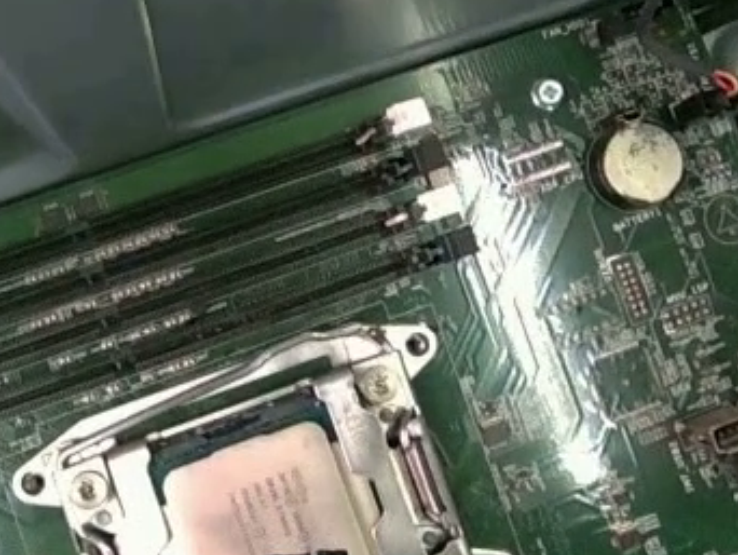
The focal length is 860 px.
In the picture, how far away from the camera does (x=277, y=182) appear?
0.200 metres

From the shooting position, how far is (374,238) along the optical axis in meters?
0.202

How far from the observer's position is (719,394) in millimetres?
220

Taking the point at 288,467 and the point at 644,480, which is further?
the point at 644,480

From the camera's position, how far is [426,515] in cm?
19.9

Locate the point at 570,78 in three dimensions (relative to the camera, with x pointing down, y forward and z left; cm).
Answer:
(-4.9, 21.8, -4.9)

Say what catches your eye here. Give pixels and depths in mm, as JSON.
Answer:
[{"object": "cpu cover", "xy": [406, 474], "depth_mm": 198}, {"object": "coin battery", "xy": [633, 156], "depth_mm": 213}]

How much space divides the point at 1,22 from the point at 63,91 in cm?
3.4

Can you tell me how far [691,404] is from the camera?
21.9cm

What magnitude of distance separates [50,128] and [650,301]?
0.481ft

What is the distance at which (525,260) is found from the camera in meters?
0.213

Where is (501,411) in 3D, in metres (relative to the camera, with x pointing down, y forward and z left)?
(0.032, 0.209, -0.031)

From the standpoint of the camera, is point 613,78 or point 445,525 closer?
point 445,525

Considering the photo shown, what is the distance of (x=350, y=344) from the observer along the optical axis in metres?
0.200

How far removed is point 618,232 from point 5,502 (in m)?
0.159

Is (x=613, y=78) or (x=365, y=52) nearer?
(x=365, y=52)

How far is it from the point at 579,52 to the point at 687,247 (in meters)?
0.055

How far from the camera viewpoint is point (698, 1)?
241mm
